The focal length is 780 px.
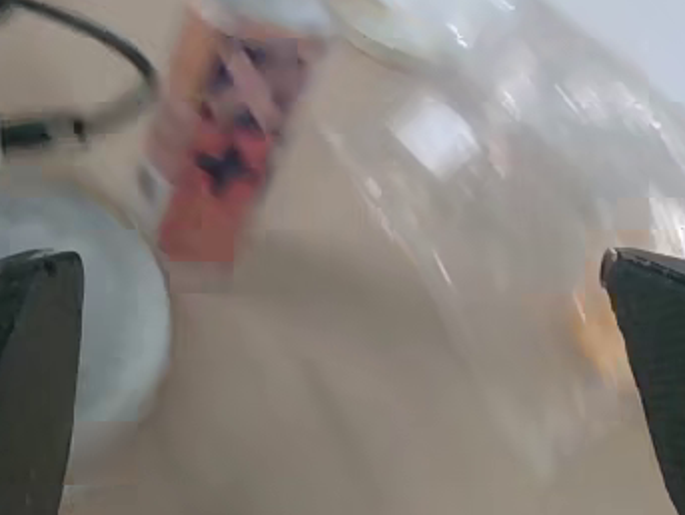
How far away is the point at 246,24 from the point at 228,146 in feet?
0.207

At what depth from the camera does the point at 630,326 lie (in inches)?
3.97

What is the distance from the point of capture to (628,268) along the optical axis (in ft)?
0.332

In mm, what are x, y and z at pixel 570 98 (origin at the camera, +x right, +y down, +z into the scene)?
(147, -104, 514)

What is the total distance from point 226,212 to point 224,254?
26 millimetres

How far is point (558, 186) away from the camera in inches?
19.61

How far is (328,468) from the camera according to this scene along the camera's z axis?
0.340 meters

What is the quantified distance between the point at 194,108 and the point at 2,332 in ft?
1.004

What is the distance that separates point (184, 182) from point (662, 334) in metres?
0.319

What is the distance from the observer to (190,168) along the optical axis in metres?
0.382

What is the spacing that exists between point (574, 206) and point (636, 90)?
0.083m

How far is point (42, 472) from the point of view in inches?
3.12

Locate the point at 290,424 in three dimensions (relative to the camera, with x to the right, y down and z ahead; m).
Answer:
(-0.024, 0.073, 0.350)

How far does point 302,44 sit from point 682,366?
0.958 ft

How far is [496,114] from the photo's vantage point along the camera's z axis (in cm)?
53.7

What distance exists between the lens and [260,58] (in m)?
0.348

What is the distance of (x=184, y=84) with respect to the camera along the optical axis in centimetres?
36.1

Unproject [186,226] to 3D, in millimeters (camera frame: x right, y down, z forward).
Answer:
(-82, -16, 402)
